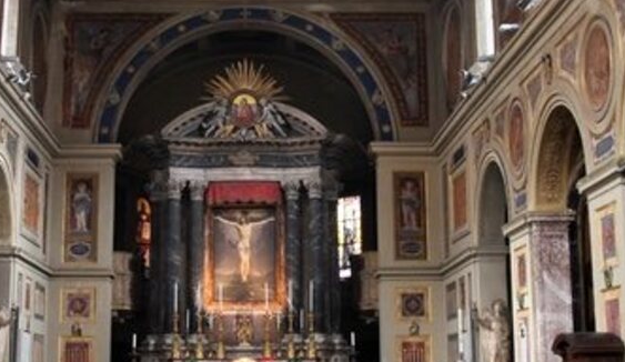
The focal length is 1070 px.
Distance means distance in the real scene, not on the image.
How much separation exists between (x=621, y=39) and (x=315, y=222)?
14.7m

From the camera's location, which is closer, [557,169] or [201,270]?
[557,169]

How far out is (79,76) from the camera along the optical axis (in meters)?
25.0

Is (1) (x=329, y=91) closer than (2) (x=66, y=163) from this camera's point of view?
No

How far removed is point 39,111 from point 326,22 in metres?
7.18

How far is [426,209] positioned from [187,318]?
6531 millimetres

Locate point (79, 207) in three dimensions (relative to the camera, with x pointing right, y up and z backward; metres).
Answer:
(-5.41, -0.61, -24.50)

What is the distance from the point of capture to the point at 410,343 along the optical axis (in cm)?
2428

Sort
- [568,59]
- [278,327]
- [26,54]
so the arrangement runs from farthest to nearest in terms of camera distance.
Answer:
[278,327], [26,54], [568,59]

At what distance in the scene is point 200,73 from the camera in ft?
97.7

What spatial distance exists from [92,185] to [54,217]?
116 centimetres

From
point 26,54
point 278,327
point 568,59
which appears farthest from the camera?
point 278,327

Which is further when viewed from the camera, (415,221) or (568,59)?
(415,221)

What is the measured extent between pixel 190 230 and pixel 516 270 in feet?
36.7

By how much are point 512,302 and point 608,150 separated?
20.8 ft

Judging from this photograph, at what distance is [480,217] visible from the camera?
20834 mm

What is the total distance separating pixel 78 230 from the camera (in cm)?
2441

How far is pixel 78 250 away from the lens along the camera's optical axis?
24327mm

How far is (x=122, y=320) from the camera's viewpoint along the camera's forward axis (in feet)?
88.9

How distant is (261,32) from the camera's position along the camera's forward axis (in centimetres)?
2792

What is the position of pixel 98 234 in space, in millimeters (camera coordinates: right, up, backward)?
(-4955, -1244, -24429)

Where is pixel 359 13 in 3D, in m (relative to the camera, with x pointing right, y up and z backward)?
(1.11, 4.03, -25.84)

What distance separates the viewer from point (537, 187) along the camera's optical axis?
56.0 feet
